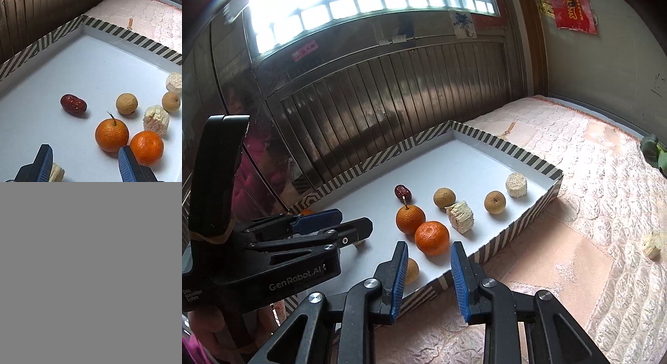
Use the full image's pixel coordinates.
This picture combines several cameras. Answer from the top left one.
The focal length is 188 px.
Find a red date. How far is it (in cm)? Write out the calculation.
Pixel: (73, 103)
Endpoints: (60, 99), (85, 111)
Size in pixels = √((85 - 60)² + (111 - 99)²) = 28 px
True size ≈ 2.9 cm
Distance = focal length · true size / size in pixels = 188 · 2.9 / 28 = 19.5 cm
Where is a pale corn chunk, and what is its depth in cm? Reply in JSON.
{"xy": [56, 175], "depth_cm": 14.0}
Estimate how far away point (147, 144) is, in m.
0.157
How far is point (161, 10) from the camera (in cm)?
45.9
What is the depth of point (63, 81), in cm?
23.4
